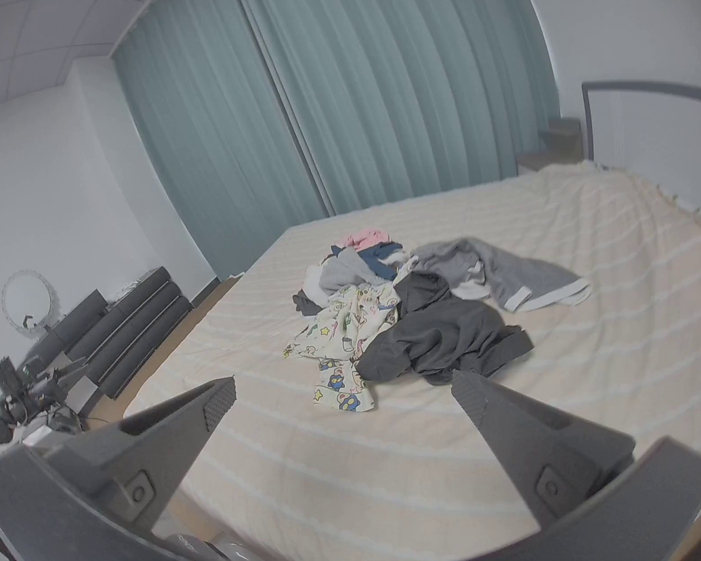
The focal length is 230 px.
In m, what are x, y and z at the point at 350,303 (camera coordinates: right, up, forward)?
(0.002, -0.058, 0.586)

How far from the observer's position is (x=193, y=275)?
216.5 cm

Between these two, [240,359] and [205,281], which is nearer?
[240,359]

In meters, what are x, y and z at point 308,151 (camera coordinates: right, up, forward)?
(-0.281, 0.877, 1.421)

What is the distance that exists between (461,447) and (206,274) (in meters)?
2.715

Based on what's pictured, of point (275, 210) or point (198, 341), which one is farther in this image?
point (275, 210)

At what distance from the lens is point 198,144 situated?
1.535m

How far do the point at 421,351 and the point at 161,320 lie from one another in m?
2.358

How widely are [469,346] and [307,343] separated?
0.384 meters

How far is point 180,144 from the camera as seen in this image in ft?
5.066

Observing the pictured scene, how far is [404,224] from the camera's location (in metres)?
0.995

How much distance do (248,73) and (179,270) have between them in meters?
1.909

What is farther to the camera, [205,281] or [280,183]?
[205,281]

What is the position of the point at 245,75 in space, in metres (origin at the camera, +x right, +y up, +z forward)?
(-0.725, 1.418, 1.161)

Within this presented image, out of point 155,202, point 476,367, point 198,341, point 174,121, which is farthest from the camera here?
point 155,202

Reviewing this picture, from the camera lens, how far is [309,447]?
364 millimetres

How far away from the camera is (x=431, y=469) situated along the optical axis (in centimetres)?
28.0

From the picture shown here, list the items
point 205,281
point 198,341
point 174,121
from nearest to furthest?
1. point 198,341
2. point 174,121
3. point 205,281

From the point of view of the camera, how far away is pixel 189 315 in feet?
6.689

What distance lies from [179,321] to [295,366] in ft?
6.912

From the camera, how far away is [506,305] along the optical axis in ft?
1.464

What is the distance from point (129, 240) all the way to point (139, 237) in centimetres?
20.3

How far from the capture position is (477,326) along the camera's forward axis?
32.6cm
